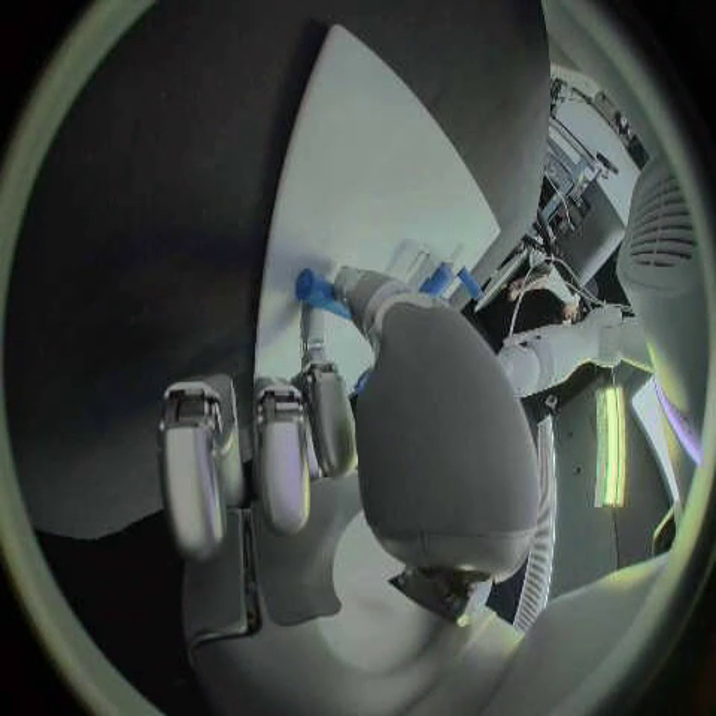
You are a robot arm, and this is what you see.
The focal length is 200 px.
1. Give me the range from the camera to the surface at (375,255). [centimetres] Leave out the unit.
13.8
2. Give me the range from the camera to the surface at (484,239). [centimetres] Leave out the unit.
26.0
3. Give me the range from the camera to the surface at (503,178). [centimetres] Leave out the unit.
16.0
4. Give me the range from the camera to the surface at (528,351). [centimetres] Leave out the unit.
31.7
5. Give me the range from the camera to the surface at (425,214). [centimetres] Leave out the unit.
13.5
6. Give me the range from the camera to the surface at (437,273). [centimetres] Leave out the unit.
17.4
